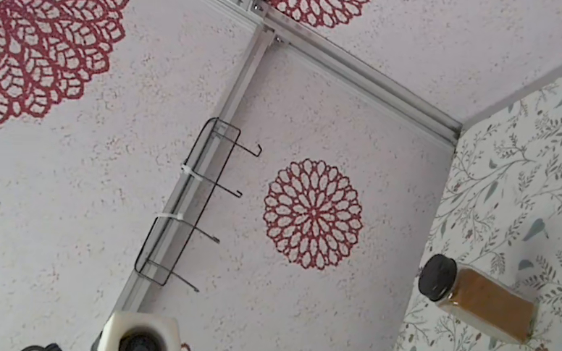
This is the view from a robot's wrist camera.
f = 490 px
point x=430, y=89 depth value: 82.9 centimetres
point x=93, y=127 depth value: 71.8 centimetres
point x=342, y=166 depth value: 82.4 centimetres
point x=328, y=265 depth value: 77.7 centimetres
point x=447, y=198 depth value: 74.8 centimetres
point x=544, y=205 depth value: 53.9 centimetres
